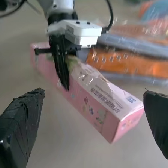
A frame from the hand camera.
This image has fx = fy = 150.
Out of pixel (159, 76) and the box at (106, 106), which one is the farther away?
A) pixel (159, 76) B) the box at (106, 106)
A
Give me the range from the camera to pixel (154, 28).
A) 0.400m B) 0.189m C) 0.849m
A
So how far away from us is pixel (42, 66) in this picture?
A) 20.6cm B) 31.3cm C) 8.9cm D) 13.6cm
B
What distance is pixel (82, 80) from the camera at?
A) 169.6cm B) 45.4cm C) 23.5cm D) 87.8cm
C
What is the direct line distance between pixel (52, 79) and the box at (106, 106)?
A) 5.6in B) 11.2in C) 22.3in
A
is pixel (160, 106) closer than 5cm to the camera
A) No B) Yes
A
